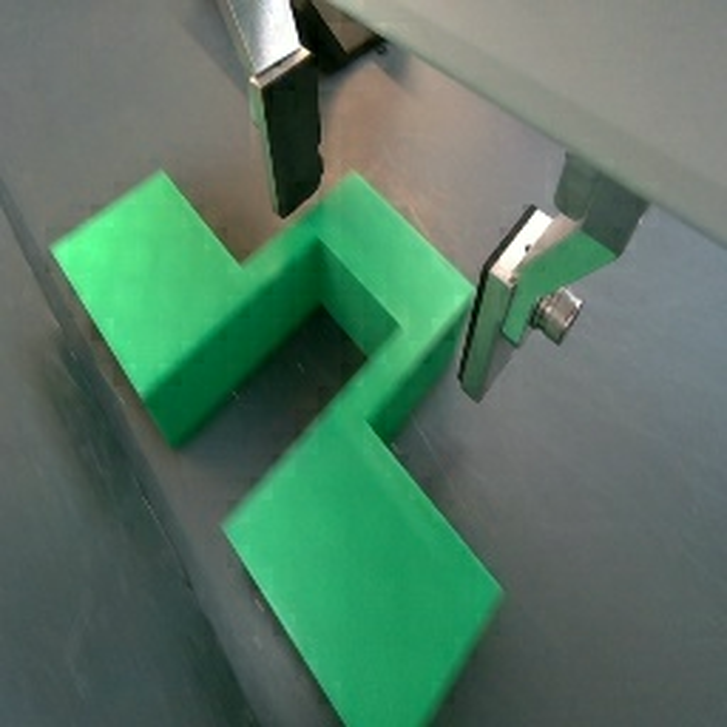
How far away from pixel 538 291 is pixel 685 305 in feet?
0.452

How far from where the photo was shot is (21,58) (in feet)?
0.796

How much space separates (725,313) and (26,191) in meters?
0.318

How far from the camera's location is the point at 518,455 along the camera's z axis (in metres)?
0.162

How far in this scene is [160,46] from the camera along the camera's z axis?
253 mm

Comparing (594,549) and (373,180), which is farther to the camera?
(373,180)

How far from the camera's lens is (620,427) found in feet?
0.551

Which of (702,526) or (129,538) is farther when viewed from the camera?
(702,526)

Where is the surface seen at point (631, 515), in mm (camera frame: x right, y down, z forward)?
(97, 40, 154)

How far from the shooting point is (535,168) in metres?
0.225

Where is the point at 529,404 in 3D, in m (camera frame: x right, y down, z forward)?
(0.067, 0.012, 0.170)

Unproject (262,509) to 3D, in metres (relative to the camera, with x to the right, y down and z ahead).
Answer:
(-0.025, 0.030, 0.120)

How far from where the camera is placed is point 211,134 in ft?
0.737

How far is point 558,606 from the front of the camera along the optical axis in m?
0.141

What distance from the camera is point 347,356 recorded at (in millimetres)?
176

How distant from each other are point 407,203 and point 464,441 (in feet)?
0.308

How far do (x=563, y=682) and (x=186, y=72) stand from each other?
0.273 meters

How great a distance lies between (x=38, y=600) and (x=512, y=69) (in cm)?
13.0

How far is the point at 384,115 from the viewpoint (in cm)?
23.7

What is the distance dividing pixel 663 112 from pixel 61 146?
253 millimetres

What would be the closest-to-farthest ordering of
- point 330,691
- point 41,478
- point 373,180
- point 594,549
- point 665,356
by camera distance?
point 330,691, point 41,478, point 594,549, point 665,356, point 373,180

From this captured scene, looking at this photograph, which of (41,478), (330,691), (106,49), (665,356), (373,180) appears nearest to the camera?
(330,691)
